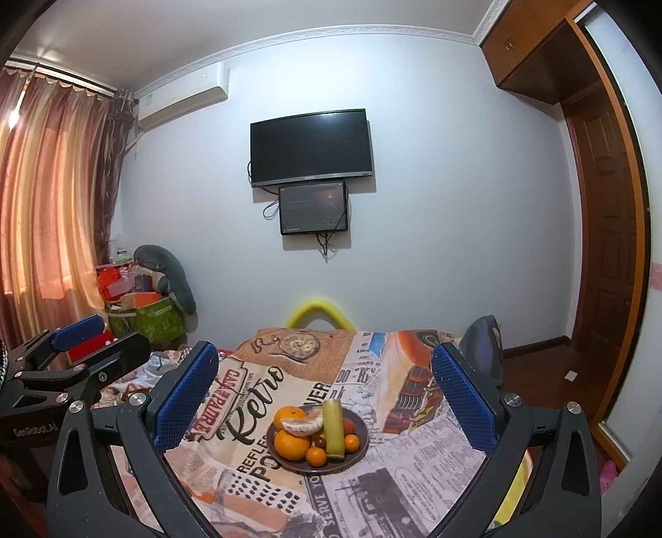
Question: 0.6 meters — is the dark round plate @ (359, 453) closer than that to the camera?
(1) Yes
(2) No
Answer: (1) Yes

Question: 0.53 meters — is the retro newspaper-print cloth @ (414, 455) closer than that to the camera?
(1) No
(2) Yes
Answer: (2) Yes

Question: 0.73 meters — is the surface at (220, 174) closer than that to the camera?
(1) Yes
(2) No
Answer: (2) No

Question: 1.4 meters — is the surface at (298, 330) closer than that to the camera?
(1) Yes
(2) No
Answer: (1) Yes

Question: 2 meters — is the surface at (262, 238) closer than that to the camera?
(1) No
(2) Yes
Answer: (2) Yes

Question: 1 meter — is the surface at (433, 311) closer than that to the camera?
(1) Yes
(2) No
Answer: (2) No

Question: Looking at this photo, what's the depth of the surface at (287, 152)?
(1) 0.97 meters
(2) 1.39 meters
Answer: (2) 1.39 meters

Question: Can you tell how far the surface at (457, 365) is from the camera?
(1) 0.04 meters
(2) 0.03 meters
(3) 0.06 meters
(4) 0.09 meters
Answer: (4) 0.09 meters

